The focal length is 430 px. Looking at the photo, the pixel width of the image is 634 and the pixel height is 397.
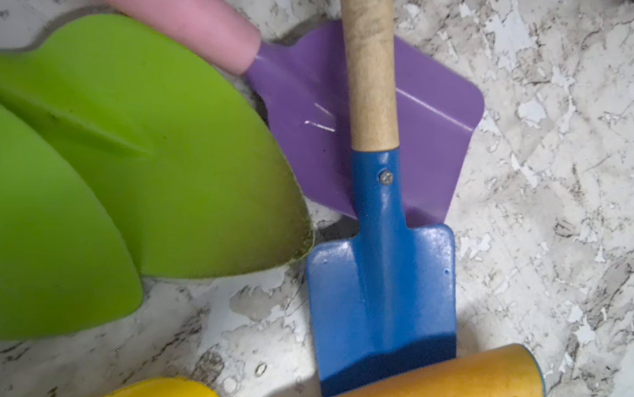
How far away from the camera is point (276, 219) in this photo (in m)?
0.148

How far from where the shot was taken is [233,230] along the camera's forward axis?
0.149m

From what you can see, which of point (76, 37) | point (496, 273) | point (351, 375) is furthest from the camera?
point (496, 273)

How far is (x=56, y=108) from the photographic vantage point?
0.139 m

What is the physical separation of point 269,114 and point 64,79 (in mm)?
64

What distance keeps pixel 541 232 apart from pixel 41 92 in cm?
20.8

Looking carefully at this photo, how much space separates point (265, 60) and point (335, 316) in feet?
0.296

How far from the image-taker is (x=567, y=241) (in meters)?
0.205

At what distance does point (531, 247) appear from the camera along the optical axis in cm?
19.9

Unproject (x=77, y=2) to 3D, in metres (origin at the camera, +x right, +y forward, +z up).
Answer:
(-0.079, 0.150, 0.061)

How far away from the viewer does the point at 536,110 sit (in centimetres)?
20.1

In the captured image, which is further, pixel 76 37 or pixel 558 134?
pixel 558 134

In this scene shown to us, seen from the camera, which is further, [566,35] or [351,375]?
[566,35]

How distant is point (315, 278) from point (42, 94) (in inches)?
4.04

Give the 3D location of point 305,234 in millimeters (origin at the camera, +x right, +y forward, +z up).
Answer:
(-3, 149, -11)

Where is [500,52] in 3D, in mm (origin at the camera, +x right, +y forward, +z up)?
(87, 195, 64)

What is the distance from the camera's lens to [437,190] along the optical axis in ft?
0.598

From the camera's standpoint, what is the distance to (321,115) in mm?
161

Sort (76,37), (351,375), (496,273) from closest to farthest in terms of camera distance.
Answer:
(76,37) < (351,375) < (496,273)

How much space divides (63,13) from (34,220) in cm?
6.5

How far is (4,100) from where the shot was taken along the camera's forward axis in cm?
13.5

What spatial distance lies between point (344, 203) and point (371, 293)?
34mm

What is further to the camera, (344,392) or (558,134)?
(558,134)
